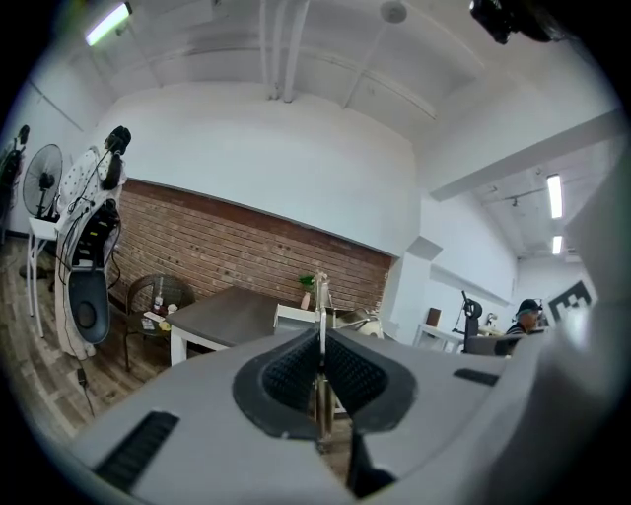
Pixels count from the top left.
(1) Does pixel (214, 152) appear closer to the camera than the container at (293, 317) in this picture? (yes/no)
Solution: no
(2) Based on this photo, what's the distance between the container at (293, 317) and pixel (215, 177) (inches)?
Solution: 50.8 in
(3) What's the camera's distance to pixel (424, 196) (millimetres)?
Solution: 1270 mm
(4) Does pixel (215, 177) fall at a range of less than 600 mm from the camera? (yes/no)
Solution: no
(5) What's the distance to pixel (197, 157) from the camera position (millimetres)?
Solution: 1015 mm
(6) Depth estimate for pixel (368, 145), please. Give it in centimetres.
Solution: 140.4 cm
